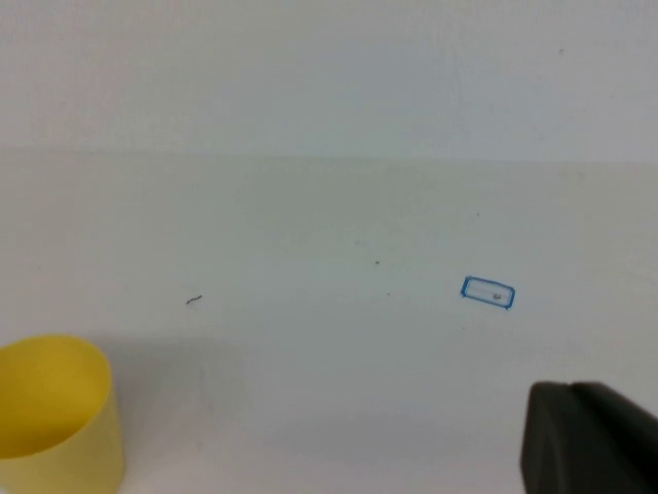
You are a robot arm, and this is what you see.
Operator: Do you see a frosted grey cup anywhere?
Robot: no
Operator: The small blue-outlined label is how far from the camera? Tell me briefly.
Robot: The depth at the small blue-outlined label is 48.9 cm.
